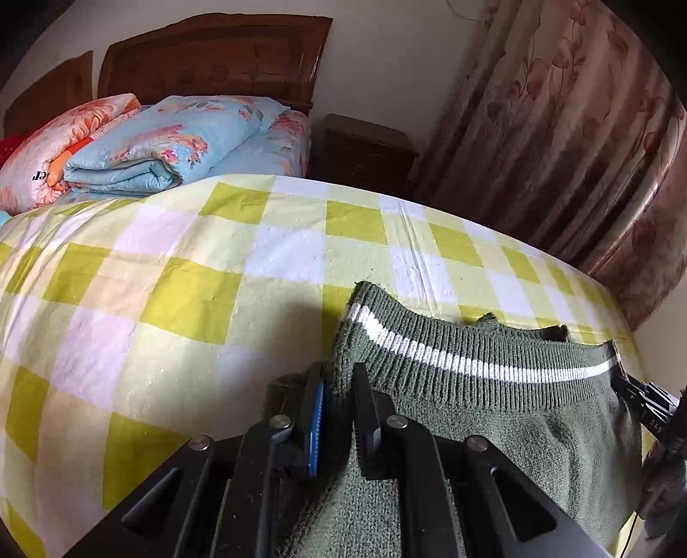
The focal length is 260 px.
From the camera's viewpoint, is the point at (256,114) closer in than the dark green knitted sweater @ (515,412)? (yes/no)
no
Depth of the yellow-checked bed sheet @ (193,279) from the viewer in inches? No need to be exact. Leave out the unit.
6
At what distance from the camera does the point at (347,257) appear in inches? No need to be exact. Leave out the unit.
8
In this picture, how far from the camera is the point at (515,386) in inches? No need to be exact. Leave out the unit.
5
